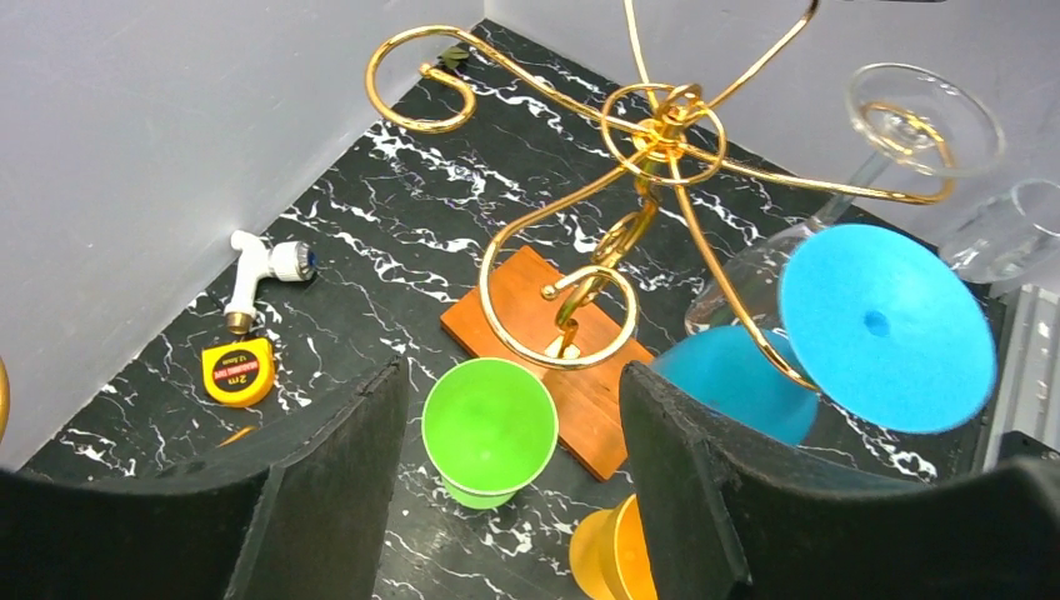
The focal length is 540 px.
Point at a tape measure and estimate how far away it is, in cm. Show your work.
Pixel: (236, 363)
Endpoints: (204, 382), (274, 368)
Apparent span = sqrt((274 - 204)^2 + (382 - 368)^2) = 71 px
Physical span ≈ 5.9 cm
Distance = focal length * physical span / apparent span = 540 * 5.9 / 71 = 44.9 cm
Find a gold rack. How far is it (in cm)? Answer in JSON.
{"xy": [656, 134], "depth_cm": 23.5}
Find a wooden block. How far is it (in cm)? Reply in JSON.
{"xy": [583, 388], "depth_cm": 49.7}
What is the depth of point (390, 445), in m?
0.129
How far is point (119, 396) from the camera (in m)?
0.476
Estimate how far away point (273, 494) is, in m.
0.069
